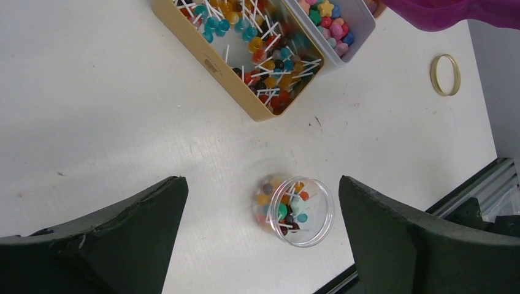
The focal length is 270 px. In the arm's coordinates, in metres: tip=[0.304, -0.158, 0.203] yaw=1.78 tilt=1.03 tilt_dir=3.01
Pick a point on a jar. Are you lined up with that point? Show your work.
Jar: pixel (293, 206)
Going straight down, the gripper lands at: (187, 173)
Gap right in the picture ≈ 0.127 m
Gap up in the picture ≈ -0.042 m
Picture right, in the arm's axes = (cos(yaw), sin(yaw)) = (cos(1.78), sin(1.78)) = (-0.208, 0.978)
Picture up, in the arm's axes = (-sin(yaw), cos(yaw)) = (-0.978, -0.208)
Move = gap right × picture right + gap up × picture up = 0.127 × (-0.208, 0.978) + (-0.042) × (-0.978, -0.208) = (0.015, 0.133) m
Goal = tip + move = (0.304, -0.158) + (0.015, 0.133) = (0.319, -0.025) m
Distance to move = √(0.015² + 0.133²) = 0.134 m
Lined up (within 0.02 m)? 0.134 ≥ 0.02, so no
